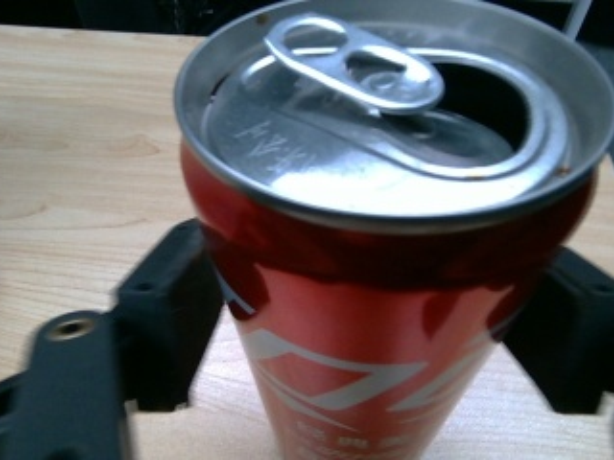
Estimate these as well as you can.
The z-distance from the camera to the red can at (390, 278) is 5.7 centimeters.
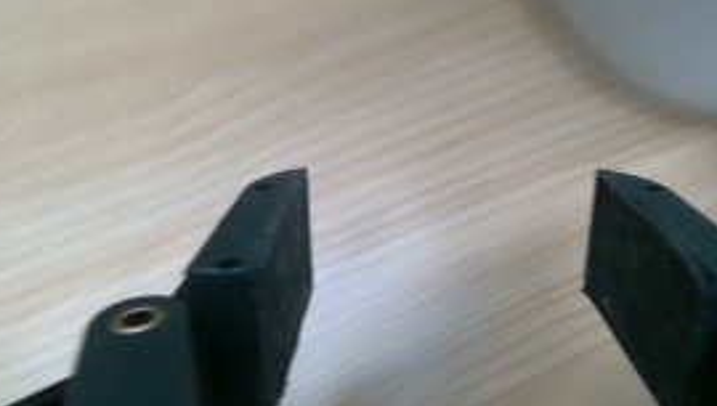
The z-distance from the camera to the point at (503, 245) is 20.7 centimeters.
